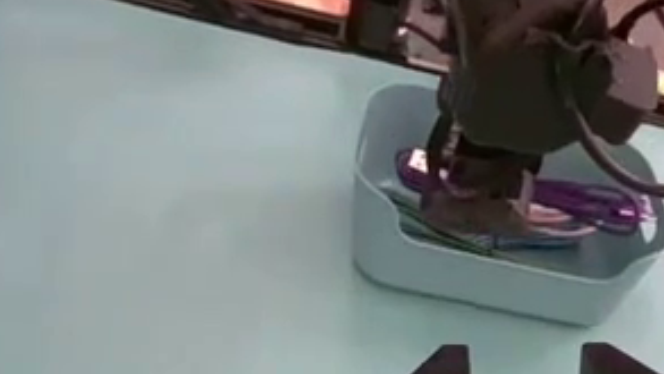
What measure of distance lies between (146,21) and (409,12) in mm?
221

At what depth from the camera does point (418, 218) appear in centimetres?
46.2

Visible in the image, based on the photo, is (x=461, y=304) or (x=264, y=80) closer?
(x=461, y=304)

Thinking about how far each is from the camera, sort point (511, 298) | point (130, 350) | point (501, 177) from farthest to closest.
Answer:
point (511, 298) > point (130, 350) > point (501, 177)

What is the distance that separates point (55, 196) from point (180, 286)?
104 mm

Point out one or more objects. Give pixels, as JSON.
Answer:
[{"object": "bin", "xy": [513, 264]}]

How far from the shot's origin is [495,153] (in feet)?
1.148

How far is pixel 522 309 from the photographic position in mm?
443

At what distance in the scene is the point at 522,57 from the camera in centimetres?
28.4

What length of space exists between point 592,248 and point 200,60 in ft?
1.140

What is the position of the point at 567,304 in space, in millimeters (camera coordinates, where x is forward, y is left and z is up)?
(433, -145, -72)

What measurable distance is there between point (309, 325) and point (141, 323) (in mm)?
88

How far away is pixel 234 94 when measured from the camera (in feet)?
1.984

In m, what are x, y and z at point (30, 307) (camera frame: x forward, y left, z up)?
(0.409, 0.152, -0.063)

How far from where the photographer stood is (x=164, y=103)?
578 millimetres

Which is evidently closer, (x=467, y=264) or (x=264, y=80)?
(x=467, y=264)

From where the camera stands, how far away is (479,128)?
315mm

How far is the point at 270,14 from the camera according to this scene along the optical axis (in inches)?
28.29
